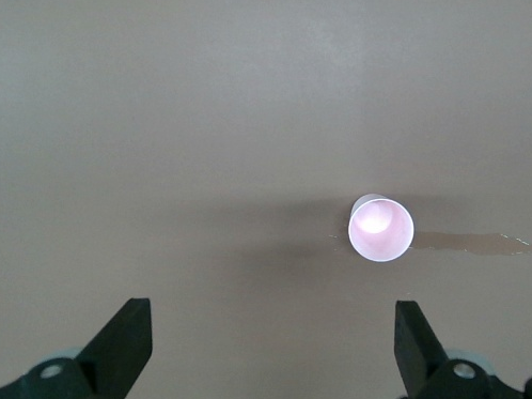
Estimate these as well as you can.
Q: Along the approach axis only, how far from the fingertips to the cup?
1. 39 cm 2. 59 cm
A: 1
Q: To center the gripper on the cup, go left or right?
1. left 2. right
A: 2
